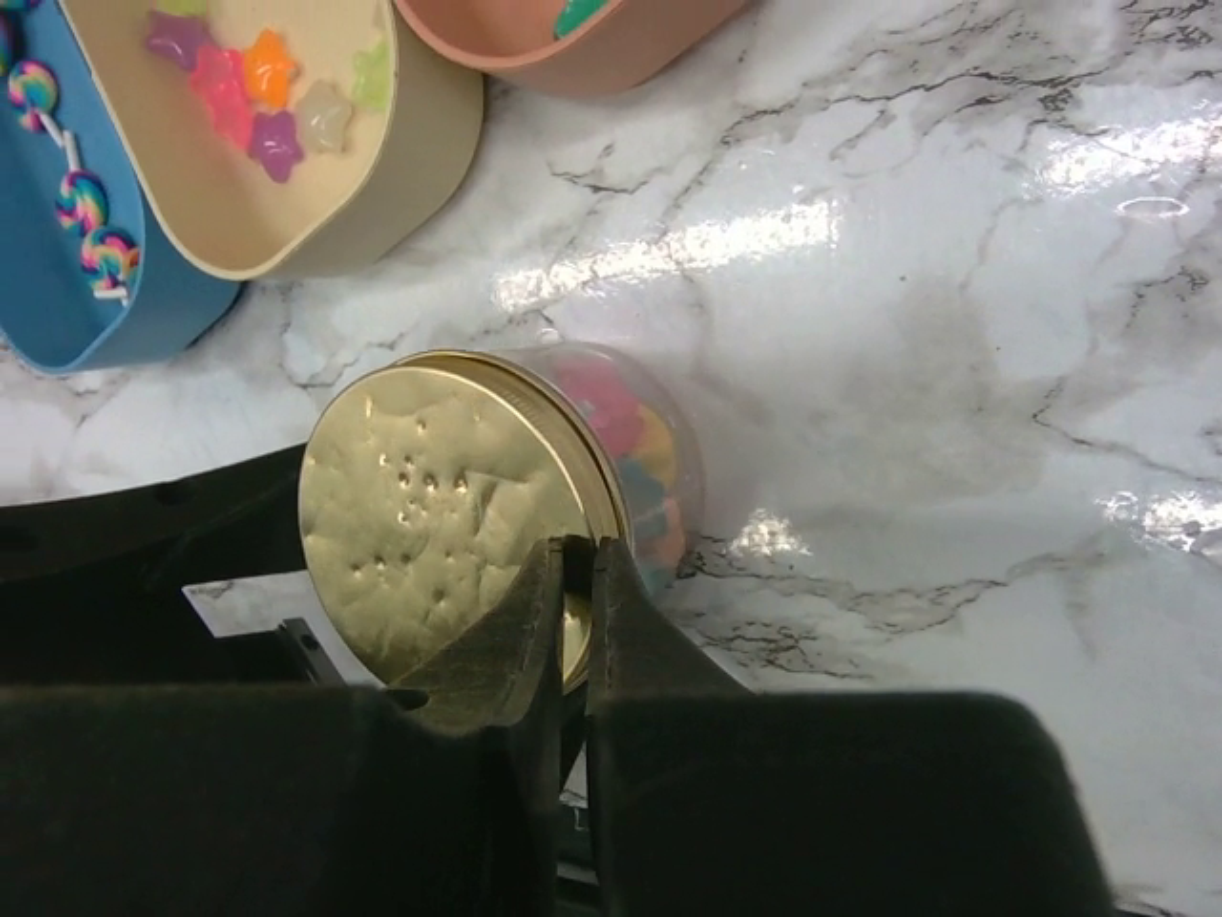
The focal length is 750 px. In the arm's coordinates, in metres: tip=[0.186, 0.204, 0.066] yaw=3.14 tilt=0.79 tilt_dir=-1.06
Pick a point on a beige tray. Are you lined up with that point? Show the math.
Beige tray: pixel (346, 209)
Spot straight below the gripper: (663, 513)
Error right in the picture ≈ -0.079 m
Error up in the picture ≈ 0.075 m
Picture right, in the arm's axes = (cos(yaw), sin(yaw)) = (cos(3.14), sin(3.14)) = (-1.000, 0.002)
Picture up, in the arm's axes = (-sin(yaw), cos(yaw)) = (-0.002, -1.000)
Move = error right × picture right + error up × picture up = -0.079 × (-1.000, 0.002) + 0.075 × (-0.002, -1.000) = (0.079, -0.075) m
New position = tip + move = (0.186, 0.204) + (0.079, -0.075) = (0.265, 0.129) m
Distance to move = √(0.079² + (-0.075)²) = 0.109 m
Lined up (within 0.02 m)? 0.109 ≥ 0.02, so no
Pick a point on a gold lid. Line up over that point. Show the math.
Gold lid: pixel (443, 463)
Spot straight below the gripper: (663, 513)
Error right in the picture ≈ -0.028 m
Error up in the picture ≈ 0.019 m
Picture right, in the arm's axes = (cos(yaw), sin(yaw)) = (cos(3.14), sin(3.14)) = (-1.000, 0.002)
Picture up, in the arm's axes = (-sin(yaw), cos(yaw)) = (-0.002, -1.000)
Move = error right × picture right + error up × picture up = -0.028 × (-1.000, 0.002) + 0.019 × (-0.002, -1.000) = (0.028, -0.019) m
New position = tip + move = (0.186, 0.204) + (0.028, -0.019) = (0.214, 0.185) m
Distance to move = √(0.028² + (-0.019)²) = 0.034 m
Lined up to begin with (within 0.02 m)? 0.034 ≥ 0.02, so no
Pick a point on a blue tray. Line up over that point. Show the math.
Blue tray: pixel (65, 329)
Spot straight below the gripper: (663, 513)
Error right in the picture ≈ -0.242 m
Error up in the picture ≈ 0.045 m
Picture right, in the arm's axes = (cos(yaw), sin(yaw)) = (cos(3.14), sin(3.14)) = (-1.000, 0.002)
Picture up, in the arm's axes = (-sin(yaw), cos(yaw)) = (-0.002, -1.000)
Move = error right × picture right + error up × picture up = -0.242 × (-1.000, 0.002) + 0.045 × (-0.002, -1.000) = (0.242, -0.045) m
New position = tip + move = (0.186, 0.204) + (0.242, -0.045) = (0.428, 0.159) m
Distance to move = √(0.242² + (-0.045)²) = 0.246 m
Lined up to begin with (within 0.02 m)? 0.246 ≥ 0.02, so no
